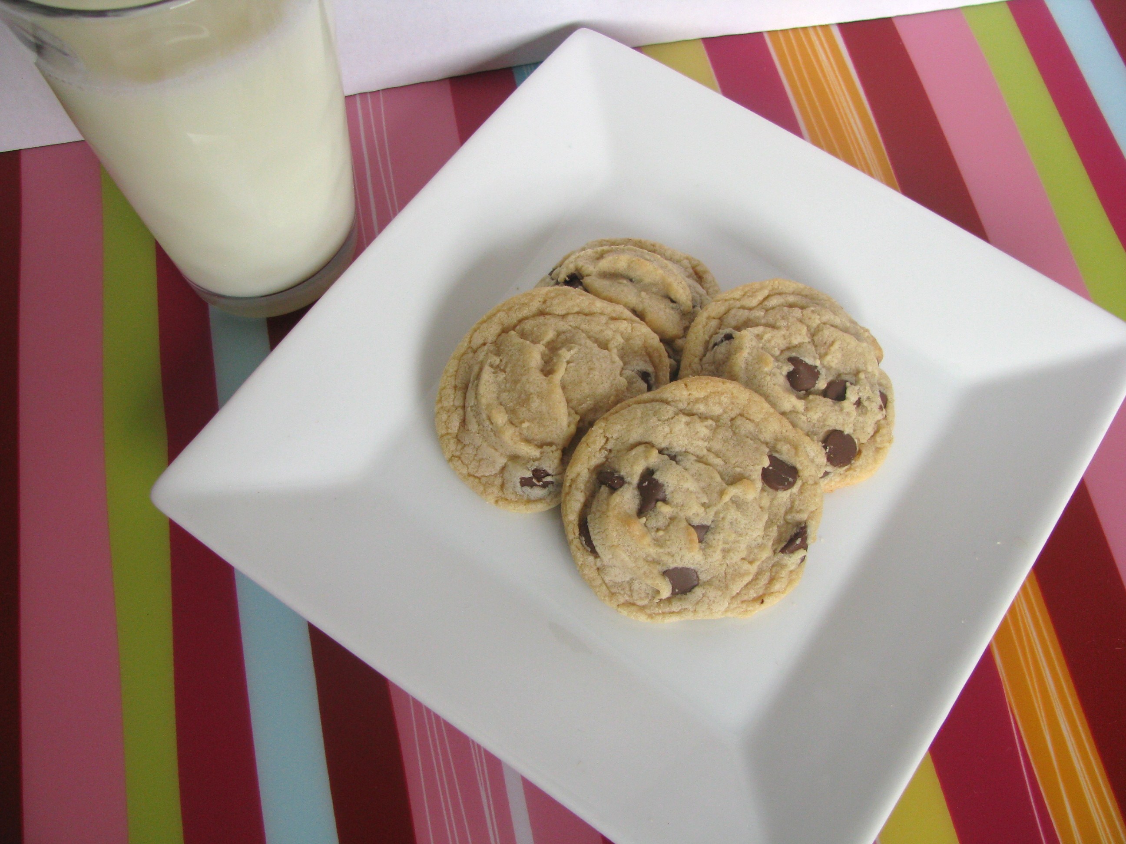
Query: For this image, determine the depth of the glass base.
A) 542 mm B) 161 mm C) 241 mm D) 361 mm
Result: D)
Query: Are the camera and the stack of cookies separated by more than 400 mm?
A) No B) Yes
Result: A)
Query: Under 200 mm from the camera, the chocolate chip cookie at [693, 503]?
A) No B) Yes
Result: A)
Query: Of the two, point [792, 299] and point [211, 153], which one is farther back?
A) point [211, 153] B) point [792, 299]
Result: B)
Query: Camera-to-point [1003, 367] range?
A) 1036 mm B) 604 mm C) 352 mm D) 205 mm
Result: C)
Query: is point [1094, 172] further away than 200 mm from cam
A) No B) Yes
Result: B)
Query: Point [792, 299] is how far from the glass base at [287, 294]?
A) 165 mm B) 80 mm
Result: A)
